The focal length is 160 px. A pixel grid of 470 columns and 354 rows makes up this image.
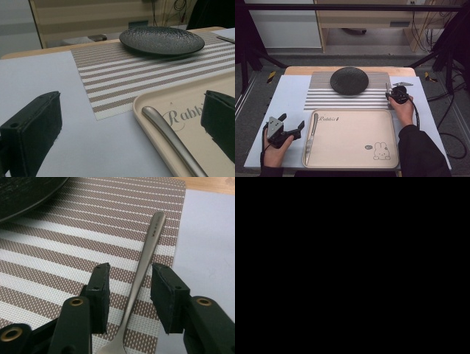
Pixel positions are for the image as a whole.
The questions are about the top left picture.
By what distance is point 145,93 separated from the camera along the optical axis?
23.2 centimetres

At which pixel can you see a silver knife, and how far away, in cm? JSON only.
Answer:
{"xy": [171, 136], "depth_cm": 17.9}

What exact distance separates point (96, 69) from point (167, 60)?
15.8 centimetres

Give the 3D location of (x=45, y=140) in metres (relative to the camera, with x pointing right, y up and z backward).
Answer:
(-0.034, -0.025, -0.075)

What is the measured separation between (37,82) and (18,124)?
0.244 meters

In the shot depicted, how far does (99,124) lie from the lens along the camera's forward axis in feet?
0.660

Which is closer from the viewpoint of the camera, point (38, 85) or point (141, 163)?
point (141, 163)

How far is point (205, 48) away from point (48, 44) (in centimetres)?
127.5

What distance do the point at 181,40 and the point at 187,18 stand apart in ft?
5.019

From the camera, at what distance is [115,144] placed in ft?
0.583

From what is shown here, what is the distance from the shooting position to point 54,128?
8.5 cm

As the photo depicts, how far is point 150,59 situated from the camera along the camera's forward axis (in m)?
0.354

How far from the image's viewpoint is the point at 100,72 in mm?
306

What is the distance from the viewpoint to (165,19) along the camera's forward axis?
5.341ft

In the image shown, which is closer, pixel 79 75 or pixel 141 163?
pixel 141 163

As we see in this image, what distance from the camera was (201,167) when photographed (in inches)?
6.16

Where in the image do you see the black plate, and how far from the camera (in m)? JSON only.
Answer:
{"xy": [161, 39], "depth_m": 0.433}

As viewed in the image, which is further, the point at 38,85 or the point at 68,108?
the point at 38,85

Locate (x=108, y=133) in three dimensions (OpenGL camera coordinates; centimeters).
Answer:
(-1.1, -5.3, -19.1)
